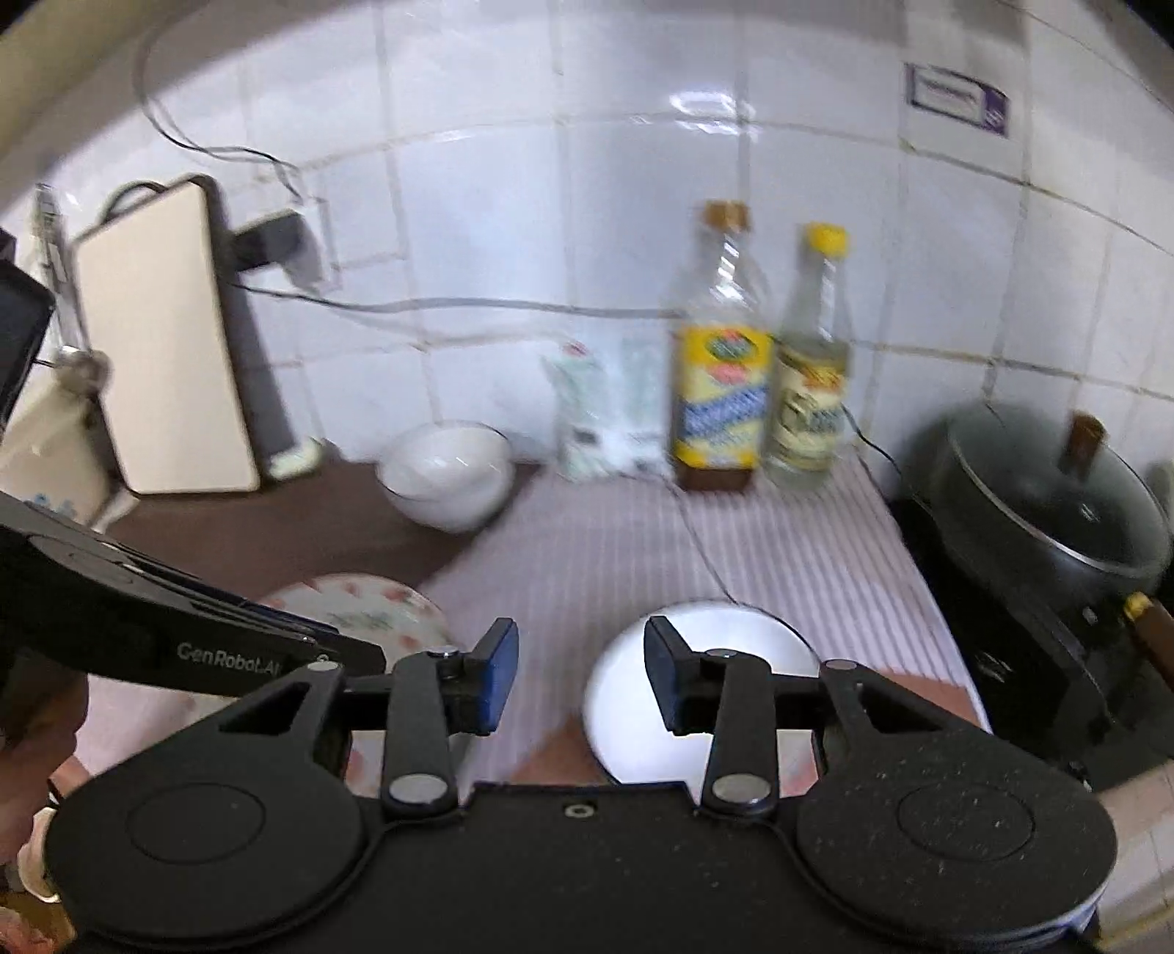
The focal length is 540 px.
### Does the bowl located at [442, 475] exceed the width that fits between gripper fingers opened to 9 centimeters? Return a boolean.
True

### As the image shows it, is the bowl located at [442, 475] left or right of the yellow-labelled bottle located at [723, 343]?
left

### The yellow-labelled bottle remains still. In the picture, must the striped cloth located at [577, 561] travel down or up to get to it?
up

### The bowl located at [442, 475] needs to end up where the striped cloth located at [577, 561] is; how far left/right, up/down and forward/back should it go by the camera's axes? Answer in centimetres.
right: 13.1, down: 7.6, back: 6.9

